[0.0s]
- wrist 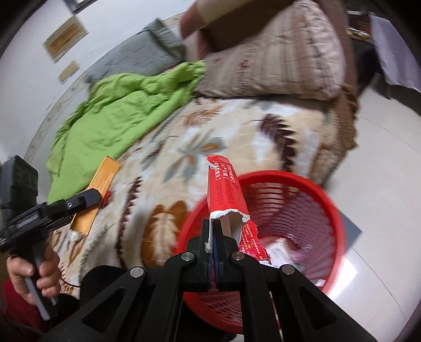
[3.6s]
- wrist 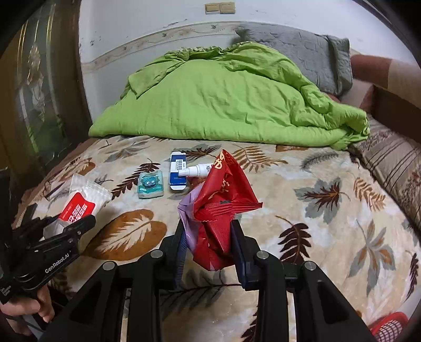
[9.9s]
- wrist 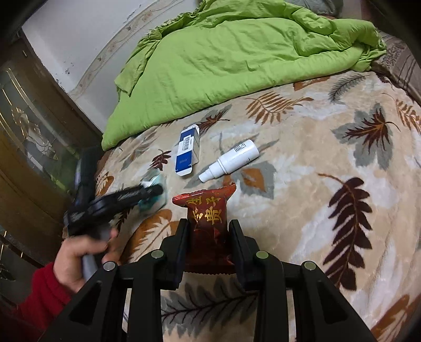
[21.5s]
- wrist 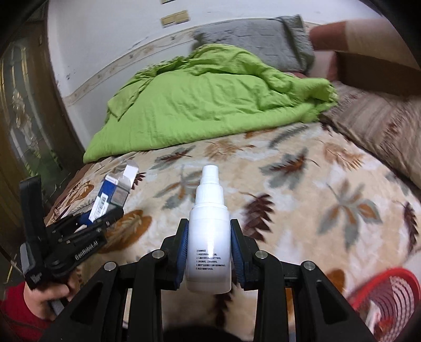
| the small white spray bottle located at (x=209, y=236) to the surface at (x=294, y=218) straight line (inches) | 7.6 |
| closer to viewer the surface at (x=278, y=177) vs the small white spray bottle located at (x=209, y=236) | small white spray bottle located at (x=209, y=236) |
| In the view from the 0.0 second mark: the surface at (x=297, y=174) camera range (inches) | 11.1 |
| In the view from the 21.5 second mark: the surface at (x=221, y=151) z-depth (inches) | 19.1 |
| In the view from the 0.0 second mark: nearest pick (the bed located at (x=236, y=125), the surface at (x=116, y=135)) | bed located at (x=236, y=125) |
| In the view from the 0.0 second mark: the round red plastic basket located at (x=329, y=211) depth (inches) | 5.5 |
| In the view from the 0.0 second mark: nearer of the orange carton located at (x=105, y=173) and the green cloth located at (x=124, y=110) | orange carton |
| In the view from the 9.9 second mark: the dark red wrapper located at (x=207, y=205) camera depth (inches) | 4.4 |
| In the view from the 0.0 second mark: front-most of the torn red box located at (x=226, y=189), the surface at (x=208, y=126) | torn red box located at (x=226, y=189) |
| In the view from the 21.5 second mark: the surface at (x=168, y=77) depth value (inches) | 26.7 |
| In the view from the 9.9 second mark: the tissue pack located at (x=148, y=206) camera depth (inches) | 11.5 |
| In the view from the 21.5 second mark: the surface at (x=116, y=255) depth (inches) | 9.9 |
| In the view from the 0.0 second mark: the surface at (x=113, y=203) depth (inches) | 16.1 |
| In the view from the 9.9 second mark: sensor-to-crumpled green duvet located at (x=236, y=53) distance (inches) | 15.1 |
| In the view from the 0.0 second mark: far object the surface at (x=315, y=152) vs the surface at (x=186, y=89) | surface at (x=186, y=89) |
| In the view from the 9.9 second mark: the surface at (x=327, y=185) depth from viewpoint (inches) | 6.0 |
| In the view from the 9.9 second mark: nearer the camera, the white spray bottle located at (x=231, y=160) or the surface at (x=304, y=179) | surface at (x=304, y=179) |
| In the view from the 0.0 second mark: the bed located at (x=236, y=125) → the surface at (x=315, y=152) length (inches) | 7.3 |
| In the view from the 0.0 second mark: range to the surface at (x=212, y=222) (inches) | 4.3 |
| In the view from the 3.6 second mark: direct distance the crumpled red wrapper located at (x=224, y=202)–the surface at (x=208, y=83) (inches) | 24.3 |
